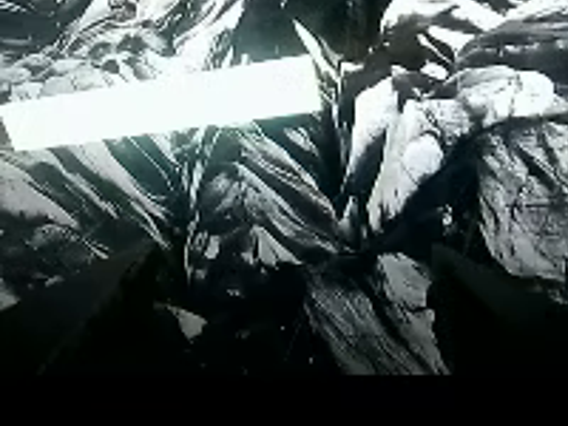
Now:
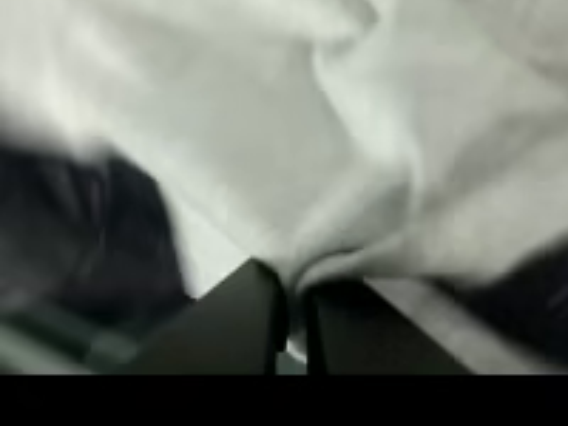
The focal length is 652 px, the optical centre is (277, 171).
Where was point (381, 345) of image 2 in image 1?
on the gripper
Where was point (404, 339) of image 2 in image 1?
on the gripper
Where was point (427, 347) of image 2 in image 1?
on the gripper
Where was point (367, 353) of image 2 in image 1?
on the gripper
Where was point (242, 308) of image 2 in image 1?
on the gripper
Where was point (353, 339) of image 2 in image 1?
on the gripper
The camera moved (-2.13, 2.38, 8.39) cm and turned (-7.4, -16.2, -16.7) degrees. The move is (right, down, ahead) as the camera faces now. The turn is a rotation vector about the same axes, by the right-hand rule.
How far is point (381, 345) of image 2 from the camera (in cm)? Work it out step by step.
Match in image 1: it moves with the camera, so can't triangulate
Depth by eye: about 10.7 cm
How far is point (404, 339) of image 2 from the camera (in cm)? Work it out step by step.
Match in image 1: it moves with the camera, so can't triangulate
Depth by eye: about 11.0 cm
